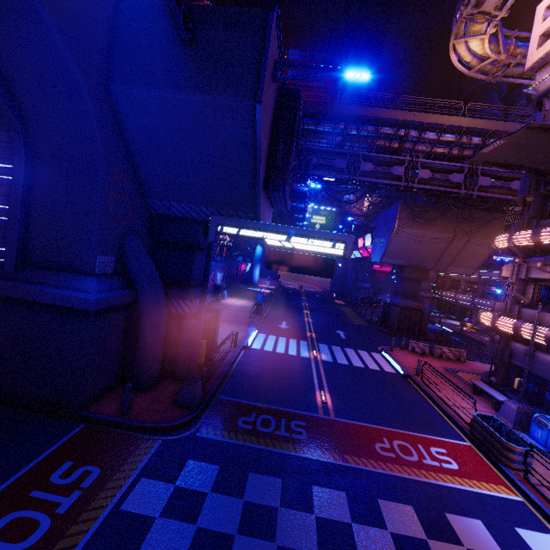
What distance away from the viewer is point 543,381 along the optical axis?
44.2ft

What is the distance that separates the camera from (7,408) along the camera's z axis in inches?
357

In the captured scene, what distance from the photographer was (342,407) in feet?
40.8

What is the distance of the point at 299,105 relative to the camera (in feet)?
36.6

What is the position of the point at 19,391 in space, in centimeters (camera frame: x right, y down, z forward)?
(-872, 397, 938)

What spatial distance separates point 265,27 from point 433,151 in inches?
835

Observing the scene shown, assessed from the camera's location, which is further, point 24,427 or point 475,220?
point 475,220

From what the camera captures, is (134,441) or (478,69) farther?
(478,69)

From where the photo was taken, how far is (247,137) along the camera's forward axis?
9234mm

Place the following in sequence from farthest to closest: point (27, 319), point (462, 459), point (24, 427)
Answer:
point (462, 459) → point (27, 319) → point (24, 427)

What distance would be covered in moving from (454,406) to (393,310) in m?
17.5

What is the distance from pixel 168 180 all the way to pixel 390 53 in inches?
3435

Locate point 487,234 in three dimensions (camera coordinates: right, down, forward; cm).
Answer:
(2076, -398, 2684)

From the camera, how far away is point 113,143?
9453mm

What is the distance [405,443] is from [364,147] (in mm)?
22856

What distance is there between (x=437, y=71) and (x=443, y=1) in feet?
44.3

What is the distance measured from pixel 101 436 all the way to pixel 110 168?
872 cm

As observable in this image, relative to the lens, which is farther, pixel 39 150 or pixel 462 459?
pixel 462 459

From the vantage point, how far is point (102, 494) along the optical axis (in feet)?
21.7

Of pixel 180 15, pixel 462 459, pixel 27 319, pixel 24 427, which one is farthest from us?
pixel 462 459

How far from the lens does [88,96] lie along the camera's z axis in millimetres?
8188

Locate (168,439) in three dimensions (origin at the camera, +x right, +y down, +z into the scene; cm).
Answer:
(-339, 526, 878)

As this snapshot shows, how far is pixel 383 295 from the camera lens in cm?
6028
